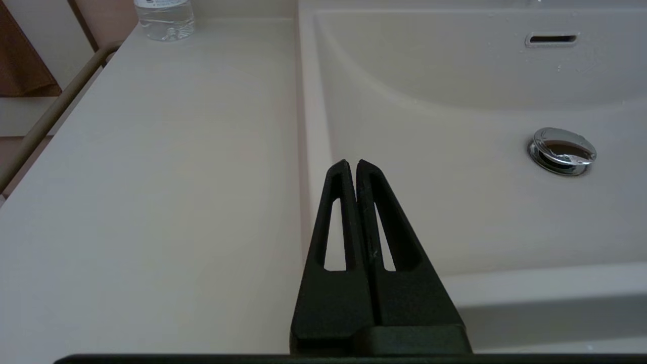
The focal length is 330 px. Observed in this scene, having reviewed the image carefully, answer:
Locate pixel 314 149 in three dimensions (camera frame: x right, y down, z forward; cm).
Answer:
(-0.5, -2.0, 17.4)

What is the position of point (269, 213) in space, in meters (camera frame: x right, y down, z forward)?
(-0.043, 0.020, 0.256)

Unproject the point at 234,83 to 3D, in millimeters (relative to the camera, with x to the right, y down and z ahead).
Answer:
(-103, -120, 373)

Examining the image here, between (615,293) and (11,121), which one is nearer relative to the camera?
(615,293)

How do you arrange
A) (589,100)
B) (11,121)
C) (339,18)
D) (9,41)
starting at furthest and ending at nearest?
(11,121) > (9,41) > (589,100) > (339,18)

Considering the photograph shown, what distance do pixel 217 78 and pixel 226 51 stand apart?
0.214ft

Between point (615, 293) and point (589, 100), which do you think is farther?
point (589, 100)

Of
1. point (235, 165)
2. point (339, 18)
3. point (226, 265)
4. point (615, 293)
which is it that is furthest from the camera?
point (339, 18)

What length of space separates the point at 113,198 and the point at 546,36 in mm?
498

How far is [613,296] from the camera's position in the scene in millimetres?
146

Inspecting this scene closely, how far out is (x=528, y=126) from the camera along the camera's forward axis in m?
0.422

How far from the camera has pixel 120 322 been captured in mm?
200

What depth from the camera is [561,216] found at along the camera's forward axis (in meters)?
0.328

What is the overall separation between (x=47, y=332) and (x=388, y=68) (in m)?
0.398

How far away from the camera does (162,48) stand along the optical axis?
422 mm

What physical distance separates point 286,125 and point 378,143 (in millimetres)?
110

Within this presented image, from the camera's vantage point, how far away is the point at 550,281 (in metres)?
0.147

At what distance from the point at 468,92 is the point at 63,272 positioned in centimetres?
45.4

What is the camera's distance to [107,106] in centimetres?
34.1

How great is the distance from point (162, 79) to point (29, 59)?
33.0 cm

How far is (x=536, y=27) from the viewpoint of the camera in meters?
0.383

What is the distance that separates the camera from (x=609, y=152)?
0.388 metres

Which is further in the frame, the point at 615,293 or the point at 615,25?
the point at 615,25
